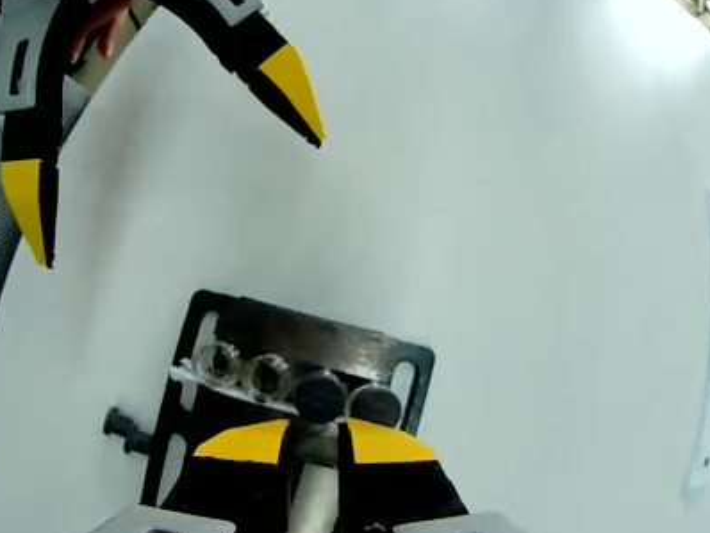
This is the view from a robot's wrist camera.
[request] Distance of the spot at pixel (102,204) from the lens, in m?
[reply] 0.213 m
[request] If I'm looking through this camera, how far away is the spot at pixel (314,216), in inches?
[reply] 8.8 in
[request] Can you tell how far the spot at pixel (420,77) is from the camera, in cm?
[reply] 25.5 cm
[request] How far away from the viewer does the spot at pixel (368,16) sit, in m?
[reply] 0.268 m
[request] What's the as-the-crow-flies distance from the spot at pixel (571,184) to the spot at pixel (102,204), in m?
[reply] 0.333 m
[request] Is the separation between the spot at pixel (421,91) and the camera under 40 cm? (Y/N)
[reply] Y
